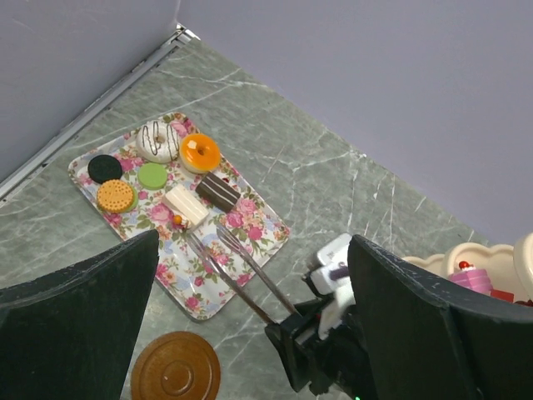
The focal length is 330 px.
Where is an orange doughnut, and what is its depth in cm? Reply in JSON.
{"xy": [198, 149], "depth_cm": 52.7}
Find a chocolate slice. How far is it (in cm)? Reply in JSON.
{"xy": [213, 189], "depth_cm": 51.3}
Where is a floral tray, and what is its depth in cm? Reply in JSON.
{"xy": [191, 282], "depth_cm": 46.6}
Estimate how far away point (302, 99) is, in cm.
70.3
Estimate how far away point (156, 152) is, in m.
0.50
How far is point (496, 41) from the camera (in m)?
0.49
